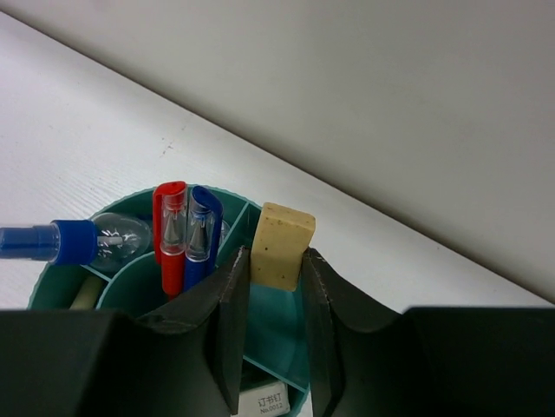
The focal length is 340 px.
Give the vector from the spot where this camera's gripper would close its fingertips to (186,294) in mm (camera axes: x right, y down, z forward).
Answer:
(-24, 3, -55)

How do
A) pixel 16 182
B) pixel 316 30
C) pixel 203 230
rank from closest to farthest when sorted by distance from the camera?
pixel 203 230 → pixel 316 30 → pixel 16 182

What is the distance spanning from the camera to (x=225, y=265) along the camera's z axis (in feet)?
0.394

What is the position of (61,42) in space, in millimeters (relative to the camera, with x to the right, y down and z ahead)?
(-219, -169, 347)

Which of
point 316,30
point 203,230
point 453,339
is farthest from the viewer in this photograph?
point 316,30

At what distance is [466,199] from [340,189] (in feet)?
0.352

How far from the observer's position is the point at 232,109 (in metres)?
0.300

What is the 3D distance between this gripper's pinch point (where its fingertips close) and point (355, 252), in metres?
0.156

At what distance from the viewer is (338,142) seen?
0.262m

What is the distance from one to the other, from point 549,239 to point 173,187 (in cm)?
25.6

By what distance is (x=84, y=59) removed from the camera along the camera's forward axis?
0.332m

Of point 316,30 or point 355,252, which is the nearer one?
point 316,30

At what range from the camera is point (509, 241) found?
0.260 m

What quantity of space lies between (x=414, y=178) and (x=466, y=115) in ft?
0.243

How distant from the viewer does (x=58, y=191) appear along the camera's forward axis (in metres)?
0.284

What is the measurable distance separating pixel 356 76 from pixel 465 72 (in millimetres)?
58

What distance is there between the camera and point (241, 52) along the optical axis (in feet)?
0.758

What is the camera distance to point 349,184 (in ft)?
1.002

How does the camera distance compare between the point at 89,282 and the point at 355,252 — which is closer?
the point at 89,282

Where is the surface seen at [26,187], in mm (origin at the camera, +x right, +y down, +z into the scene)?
(-207, -17, 282)

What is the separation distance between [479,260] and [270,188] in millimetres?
198

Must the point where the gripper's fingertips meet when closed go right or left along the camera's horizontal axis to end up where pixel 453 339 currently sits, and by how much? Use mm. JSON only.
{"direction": "right", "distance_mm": 16}

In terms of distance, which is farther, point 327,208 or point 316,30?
point 327,208

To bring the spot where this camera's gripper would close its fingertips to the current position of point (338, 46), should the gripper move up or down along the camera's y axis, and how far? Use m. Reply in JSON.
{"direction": "up", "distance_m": 0.110}

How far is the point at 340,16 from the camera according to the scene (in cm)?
17.2

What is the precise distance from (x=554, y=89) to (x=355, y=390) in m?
0.167

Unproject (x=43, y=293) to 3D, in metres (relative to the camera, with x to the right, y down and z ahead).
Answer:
(-0.114, 0.043, 0.168)
